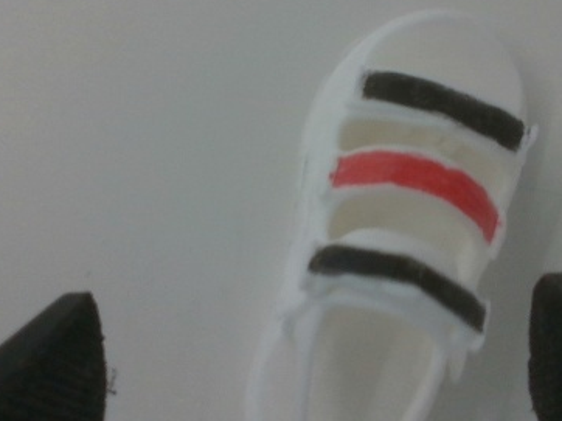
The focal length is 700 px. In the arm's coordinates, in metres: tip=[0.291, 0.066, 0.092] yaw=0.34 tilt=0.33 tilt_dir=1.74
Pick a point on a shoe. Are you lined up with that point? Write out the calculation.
Shoe: pixel (402, 205)
Going straight down, the gripper lands at: (313, 298)
Error right in the picture ≈ 0.021 m
Error up in the picture ≈ 0.019 m
Picture right, in the arm's axes = (cos(yaw), sin(yaw)) = (cos(0.34), sin(0.34)) = (0.943, 0.333)
Picture up, in the arm's axes = (-sin(yaw), cos(yaw)) = (-0.333, 0.943)
Move = error right × picture right + error up × picture up = 0.021 × (0.943, 0.333) + 0.019 × (-0.333, 0.943) = (0.013, 0.025) m
Target = tip + move = (0.291, 0.066) + (0.013, 0.025) = (0.304, 0.091) m
Length of the move = √(0.013² + 0.025²) = 0.028 m
Lined up (within 0.02 m)? 0.028 ≥ 0.02, so no
